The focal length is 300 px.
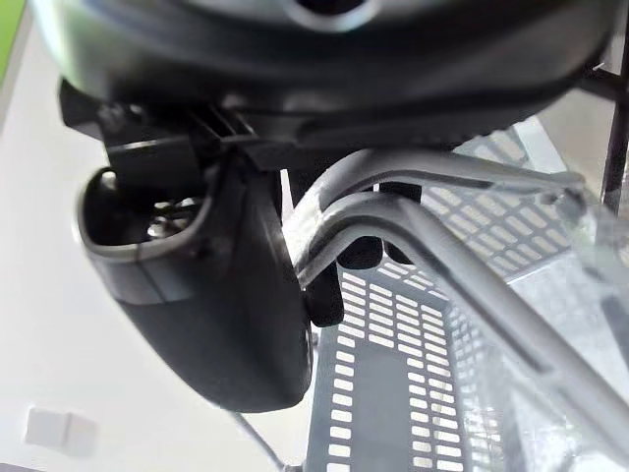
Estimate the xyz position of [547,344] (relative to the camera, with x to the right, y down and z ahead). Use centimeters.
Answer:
(5.1, 2.4, 6.7)

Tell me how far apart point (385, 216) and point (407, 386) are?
282mm

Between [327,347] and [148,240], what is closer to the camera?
[148,240]

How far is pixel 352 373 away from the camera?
0.282 m

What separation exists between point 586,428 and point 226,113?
9.9cm

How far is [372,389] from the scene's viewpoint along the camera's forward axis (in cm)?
28.2

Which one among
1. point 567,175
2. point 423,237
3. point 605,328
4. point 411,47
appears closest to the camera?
point 411,47

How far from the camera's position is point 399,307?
1.150ft

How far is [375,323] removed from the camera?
1.063 ft

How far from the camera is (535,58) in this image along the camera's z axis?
4.6 centimetres

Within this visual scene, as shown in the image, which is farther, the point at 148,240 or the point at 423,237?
the point at 423,237

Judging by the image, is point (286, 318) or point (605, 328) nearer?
point (286, 318)

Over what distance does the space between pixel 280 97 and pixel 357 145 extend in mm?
18

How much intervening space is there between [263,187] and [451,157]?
5.1cm

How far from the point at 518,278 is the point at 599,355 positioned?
0.096 m

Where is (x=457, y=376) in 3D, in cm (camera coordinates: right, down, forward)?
(15.3, 15.3, 33.3)

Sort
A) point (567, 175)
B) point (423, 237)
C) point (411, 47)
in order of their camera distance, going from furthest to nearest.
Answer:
point (567, 175)
point (423, 237)
point (411, 47)

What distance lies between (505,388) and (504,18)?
13.71 inches

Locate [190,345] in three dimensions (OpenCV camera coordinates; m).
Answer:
(-0.025, 0.021, 0.057)

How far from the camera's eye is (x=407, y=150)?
0.071m

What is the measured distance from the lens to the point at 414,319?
0.351 m

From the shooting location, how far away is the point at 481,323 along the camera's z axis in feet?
0.233

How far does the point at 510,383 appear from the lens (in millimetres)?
293
